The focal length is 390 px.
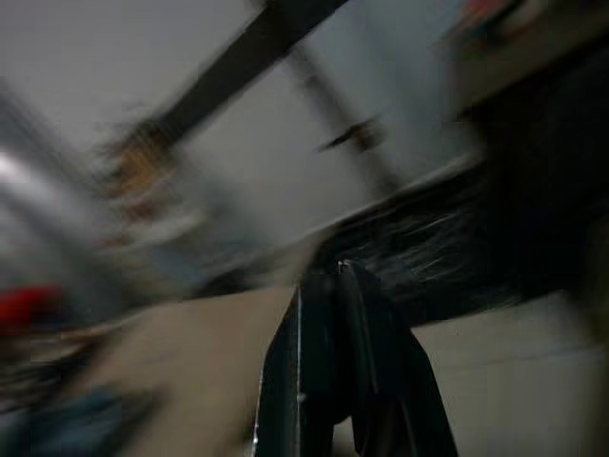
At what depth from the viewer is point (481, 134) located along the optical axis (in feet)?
2.62

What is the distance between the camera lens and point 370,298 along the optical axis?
7.9 cm

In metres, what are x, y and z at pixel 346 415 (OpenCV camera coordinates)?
(0.008, 0.036, 0.073)

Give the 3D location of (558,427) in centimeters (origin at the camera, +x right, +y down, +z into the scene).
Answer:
(54.2, 42.8, 82.4)

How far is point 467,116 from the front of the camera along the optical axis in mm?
794

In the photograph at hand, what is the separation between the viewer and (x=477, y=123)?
0.79m

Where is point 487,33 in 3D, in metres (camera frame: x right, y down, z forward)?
(0.466, -0.492, 0.972)

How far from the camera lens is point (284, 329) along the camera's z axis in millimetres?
78

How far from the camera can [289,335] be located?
0.08 meters

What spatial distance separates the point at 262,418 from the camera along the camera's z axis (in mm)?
66

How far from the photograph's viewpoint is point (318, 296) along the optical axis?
0.09 metres

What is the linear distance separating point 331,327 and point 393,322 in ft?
0.04

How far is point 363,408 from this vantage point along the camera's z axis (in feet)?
0.21
